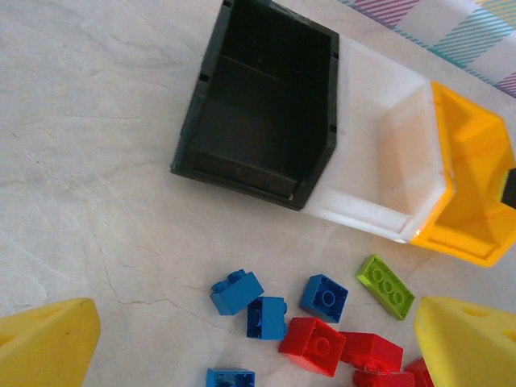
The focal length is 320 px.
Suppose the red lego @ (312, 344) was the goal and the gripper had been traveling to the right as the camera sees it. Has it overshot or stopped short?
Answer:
Stopped short
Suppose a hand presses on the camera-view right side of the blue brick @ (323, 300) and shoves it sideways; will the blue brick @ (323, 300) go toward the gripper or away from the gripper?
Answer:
Toward the gripper
